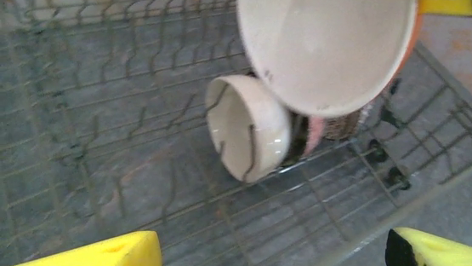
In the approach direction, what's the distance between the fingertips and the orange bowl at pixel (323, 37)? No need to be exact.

~14 cm.

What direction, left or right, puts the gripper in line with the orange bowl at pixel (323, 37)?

Right.

